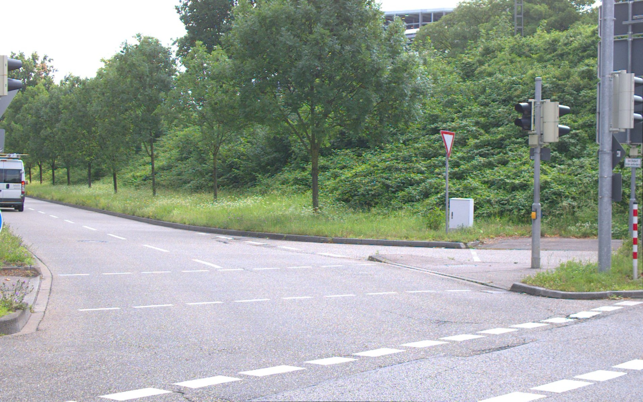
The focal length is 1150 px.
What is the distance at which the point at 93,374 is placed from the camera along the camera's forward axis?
931 cm

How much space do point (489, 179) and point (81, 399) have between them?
30043 mm

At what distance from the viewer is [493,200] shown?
35256mm

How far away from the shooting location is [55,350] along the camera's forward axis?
412 inches

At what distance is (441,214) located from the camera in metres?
33.6

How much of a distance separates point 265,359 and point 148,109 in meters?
58.2

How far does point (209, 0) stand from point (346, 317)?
59704mm

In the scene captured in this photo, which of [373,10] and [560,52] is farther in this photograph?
[560,52]

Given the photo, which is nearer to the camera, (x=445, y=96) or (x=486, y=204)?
(x=486, y=204)

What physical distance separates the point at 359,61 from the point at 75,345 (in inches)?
1061

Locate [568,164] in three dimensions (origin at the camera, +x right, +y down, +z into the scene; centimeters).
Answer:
(787, -101, 3621)

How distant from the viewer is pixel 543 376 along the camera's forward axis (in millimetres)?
9207

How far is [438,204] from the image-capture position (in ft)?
118

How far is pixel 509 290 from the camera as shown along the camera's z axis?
1670cm

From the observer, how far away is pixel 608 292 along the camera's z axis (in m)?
16.2

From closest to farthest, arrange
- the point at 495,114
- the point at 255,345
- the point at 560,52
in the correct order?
the point at 255,345 < the point at 495,114 < the point at 560,52

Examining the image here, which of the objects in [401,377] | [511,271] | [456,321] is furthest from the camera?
[511,271]

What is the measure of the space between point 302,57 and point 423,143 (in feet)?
18.9

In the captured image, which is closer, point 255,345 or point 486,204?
point 255,345

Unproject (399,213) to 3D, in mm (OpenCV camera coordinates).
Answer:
(2537, 538, 36431)

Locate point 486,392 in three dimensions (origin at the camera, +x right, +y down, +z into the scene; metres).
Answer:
(1.24, 1.44, 8.51)

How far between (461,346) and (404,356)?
884 mm

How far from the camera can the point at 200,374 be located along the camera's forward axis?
30.0ft
